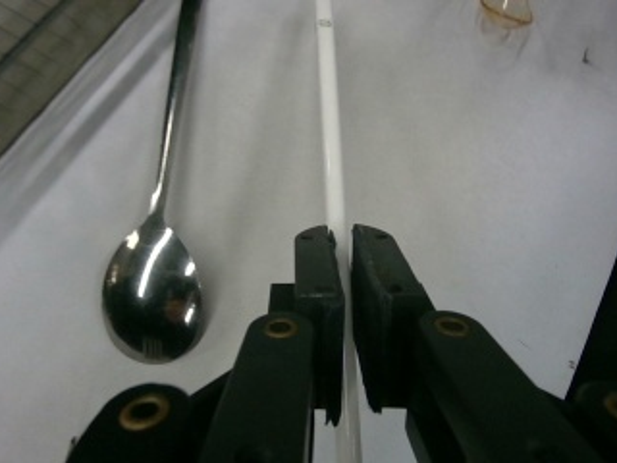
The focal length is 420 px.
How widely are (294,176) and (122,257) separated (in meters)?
0.076

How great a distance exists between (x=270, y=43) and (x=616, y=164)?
17.0 centimetres

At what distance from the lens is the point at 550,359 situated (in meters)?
0.165

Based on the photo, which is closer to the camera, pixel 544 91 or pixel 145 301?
pixel 145 301

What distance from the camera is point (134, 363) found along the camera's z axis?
155 mm

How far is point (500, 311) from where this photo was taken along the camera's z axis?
0.554 feet

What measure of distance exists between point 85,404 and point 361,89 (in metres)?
0.172

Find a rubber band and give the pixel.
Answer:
(506, 10)

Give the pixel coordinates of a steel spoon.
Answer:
(155, 290)

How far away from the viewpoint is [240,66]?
7.66 inches

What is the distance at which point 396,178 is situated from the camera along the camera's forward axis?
183 mm

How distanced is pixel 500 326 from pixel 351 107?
0.114 m

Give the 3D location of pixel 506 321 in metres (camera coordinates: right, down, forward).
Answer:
(0.079, 0.036, 0.168)

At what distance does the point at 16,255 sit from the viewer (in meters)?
0.164

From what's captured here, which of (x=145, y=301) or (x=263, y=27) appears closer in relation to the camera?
(x=145, y=301)

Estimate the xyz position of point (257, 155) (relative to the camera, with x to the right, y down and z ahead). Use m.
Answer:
(-0.022, -0.033, 0.182)

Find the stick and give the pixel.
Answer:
[330,164]

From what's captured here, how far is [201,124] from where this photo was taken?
0.606 feet

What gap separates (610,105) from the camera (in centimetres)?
20.1

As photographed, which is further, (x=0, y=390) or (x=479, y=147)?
(x=479, y=147)
